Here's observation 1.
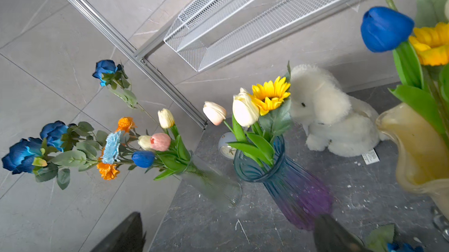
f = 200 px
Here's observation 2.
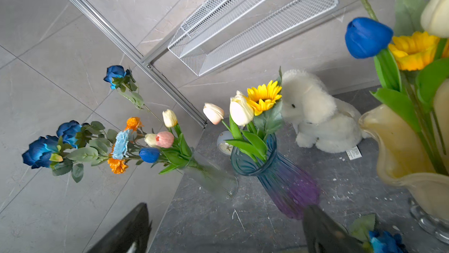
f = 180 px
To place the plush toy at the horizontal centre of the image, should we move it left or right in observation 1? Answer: left
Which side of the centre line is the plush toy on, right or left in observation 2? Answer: right
